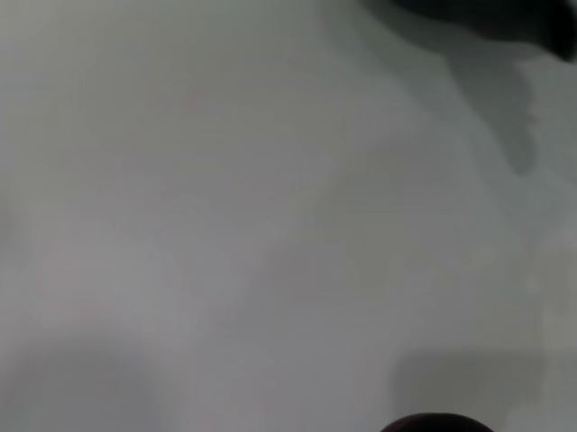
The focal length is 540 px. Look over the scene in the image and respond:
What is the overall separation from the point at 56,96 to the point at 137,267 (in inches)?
2.91

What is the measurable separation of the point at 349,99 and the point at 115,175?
0.320ft

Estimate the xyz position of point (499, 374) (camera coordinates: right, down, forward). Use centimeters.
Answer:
(7.7, 5.9, 20.7)

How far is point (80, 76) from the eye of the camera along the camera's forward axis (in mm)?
214

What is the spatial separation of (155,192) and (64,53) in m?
0.066

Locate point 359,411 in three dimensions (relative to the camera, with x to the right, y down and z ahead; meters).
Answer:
(0.023, 0.070, 0.197)

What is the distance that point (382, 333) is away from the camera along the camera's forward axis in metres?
0.205

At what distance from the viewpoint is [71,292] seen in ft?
0.642

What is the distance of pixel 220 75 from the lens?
0.221 m

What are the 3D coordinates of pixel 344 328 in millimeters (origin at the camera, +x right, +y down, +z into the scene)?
(19, 41, 204)

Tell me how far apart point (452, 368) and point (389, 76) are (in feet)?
0.393

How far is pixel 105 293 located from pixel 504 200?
159mm

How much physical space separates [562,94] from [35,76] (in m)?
0.216

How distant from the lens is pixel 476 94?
23.3 cm

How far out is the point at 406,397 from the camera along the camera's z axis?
200 mm

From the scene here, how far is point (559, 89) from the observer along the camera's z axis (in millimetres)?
238

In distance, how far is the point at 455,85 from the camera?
9.17 inches

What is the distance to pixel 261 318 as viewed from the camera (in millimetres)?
201
